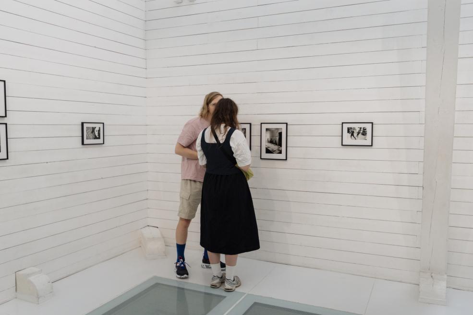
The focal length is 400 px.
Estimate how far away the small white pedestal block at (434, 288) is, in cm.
333.8
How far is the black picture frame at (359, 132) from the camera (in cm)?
381.6
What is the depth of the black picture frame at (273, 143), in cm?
412.5
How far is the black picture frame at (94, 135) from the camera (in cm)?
403.9
